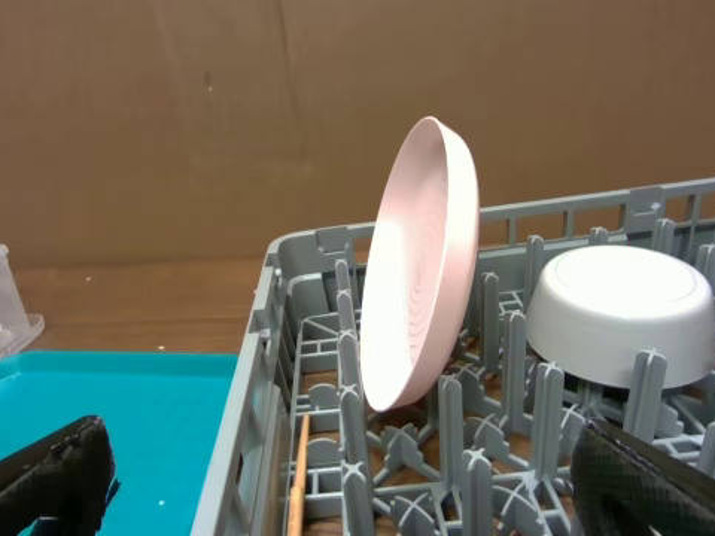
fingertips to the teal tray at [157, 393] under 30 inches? yes
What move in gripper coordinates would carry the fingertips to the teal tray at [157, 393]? 6.3 inches to the left, then 7.9 inches down, then 10.2 inches forward
